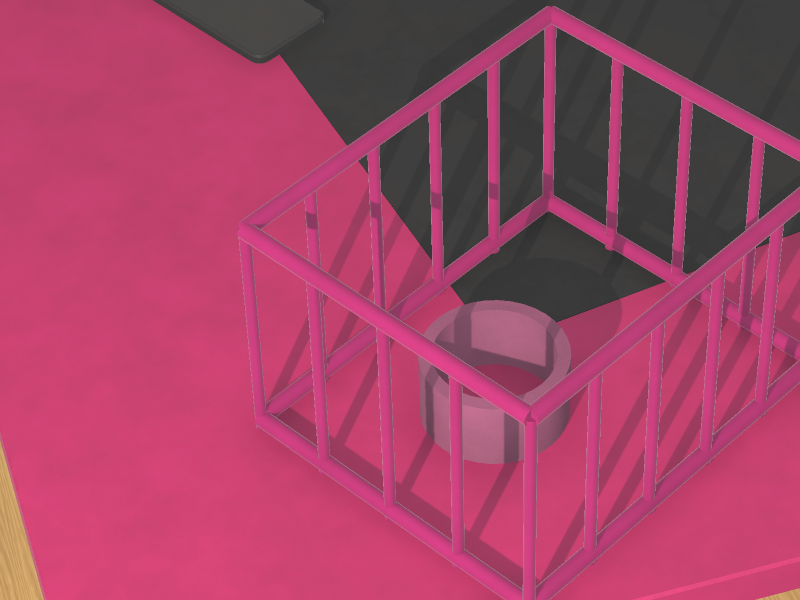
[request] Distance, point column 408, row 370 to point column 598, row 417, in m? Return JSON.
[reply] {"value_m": 0.23}
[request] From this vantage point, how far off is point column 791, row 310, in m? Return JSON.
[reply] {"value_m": 1.75}
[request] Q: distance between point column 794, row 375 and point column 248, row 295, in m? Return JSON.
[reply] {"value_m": 0.35}
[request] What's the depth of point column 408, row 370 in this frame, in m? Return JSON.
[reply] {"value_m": 1.72}
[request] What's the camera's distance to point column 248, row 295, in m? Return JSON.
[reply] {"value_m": 1.60}
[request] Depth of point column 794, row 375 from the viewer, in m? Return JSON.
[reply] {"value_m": 1.69}
